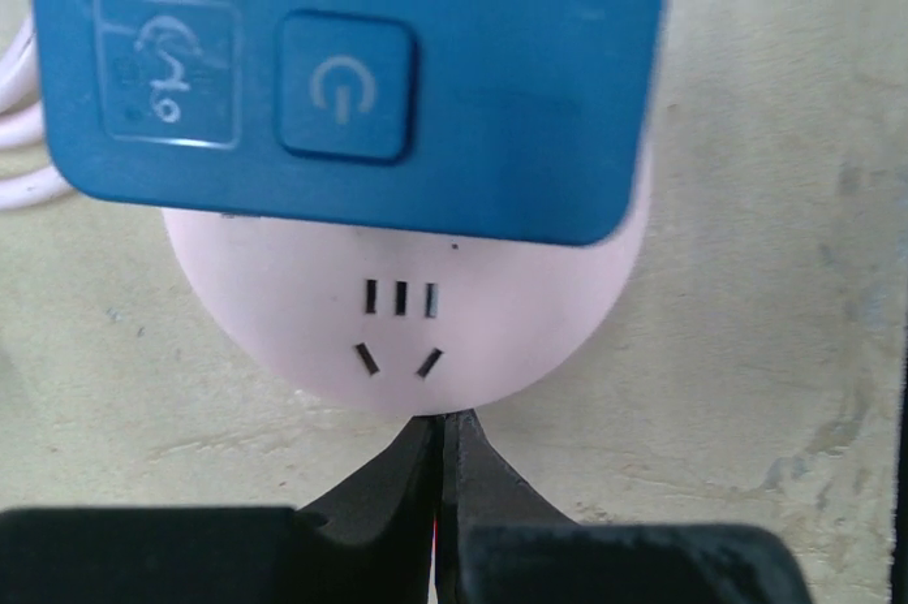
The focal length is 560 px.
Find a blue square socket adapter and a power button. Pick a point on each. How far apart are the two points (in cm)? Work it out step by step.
Blue square socket adapter: at (435, 116), depth ≈ 5.5 cm
Power button: at (348, 55), depth ≈ 5.2 cm
Gap in the image plane ≈ 0.9 cm
Depth gap = 5.5 - 5.2 = 0.3 cm
Distance = √(gap in the image plane² + depth gap²) = √(0.9² + 0.3²) = 0.9 cm
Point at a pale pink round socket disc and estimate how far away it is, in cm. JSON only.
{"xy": [409, 322], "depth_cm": 12.2}
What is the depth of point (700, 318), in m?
0.152
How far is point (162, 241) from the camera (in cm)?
14.3
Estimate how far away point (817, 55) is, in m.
0.134
